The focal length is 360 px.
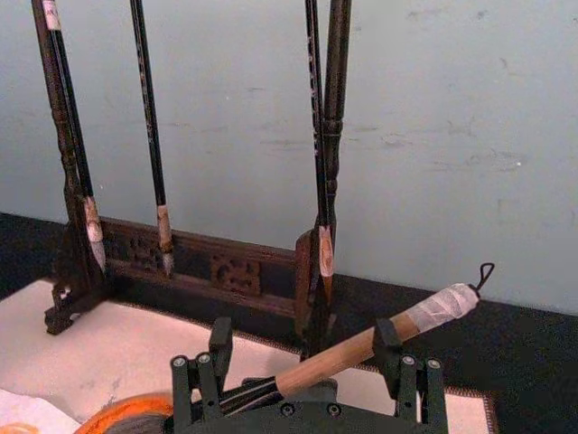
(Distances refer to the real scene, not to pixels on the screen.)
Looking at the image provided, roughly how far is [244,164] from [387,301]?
238mm

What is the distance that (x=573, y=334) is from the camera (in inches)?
13.15

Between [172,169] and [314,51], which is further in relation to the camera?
[172,169]

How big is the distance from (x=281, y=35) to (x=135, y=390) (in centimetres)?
36.8

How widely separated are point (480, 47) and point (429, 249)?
0.688 feet

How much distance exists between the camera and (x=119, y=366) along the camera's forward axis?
31.3cm

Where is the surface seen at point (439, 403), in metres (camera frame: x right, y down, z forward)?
(0.052, 0.064, 0.120)

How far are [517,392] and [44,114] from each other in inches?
26.96

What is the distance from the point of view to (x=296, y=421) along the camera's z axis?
9.5 centimetres

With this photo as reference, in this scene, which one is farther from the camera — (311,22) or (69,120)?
(69,120)

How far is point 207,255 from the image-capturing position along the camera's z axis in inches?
12.88

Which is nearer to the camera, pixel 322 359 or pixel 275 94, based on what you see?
pixel 322 359

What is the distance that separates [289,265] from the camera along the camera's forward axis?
277mm

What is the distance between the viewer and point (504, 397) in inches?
10.84

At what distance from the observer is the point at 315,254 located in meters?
0.256

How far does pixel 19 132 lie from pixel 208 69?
38.3 centimetres

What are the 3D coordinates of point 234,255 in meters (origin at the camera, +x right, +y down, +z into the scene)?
(-0.044, 0.032, 0.298)

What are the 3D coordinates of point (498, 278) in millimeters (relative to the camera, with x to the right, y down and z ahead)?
(234, 68, 390)

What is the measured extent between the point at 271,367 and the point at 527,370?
21.8 centimetres

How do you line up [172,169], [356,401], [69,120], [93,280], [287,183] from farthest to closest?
[172,169], [287,183], [93,280], [69,120], [356,401]

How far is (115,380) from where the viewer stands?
30.0 centimetres

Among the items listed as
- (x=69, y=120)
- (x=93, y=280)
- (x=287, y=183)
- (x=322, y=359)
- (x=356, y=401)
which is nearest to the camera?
(x=322, y=359)

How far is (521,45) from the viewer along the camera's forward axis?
0.310 meters
